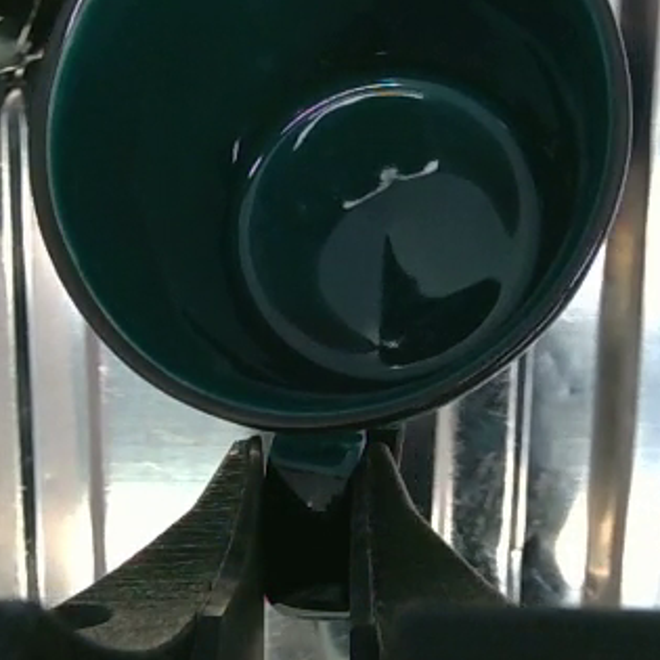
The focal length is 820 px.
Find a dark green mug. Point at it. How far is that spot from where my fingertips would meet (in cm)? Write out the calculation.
Where the fingertips would meet: at (317, 462), depth ~ 14.9 cm
Dark green mug: at (327, 139), depth ~ 16.1 cm
Forward = object depth - fingertip depth = 16.1 - 14.9 = 1.2 cm
Right of the fingertips ~ 0.1 cm
Down from the fingertips ~ -6.2 cm
Total distance = sqrt(forward**2 + right**2 + down**2) = sqrt(1.2**2 + 0.1**2 + (-6.2)**2) = 6.3 cm
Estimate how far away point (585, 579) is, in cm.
26.1
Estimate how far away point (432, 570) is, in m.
0.09
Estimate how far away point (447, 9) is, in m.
0.14
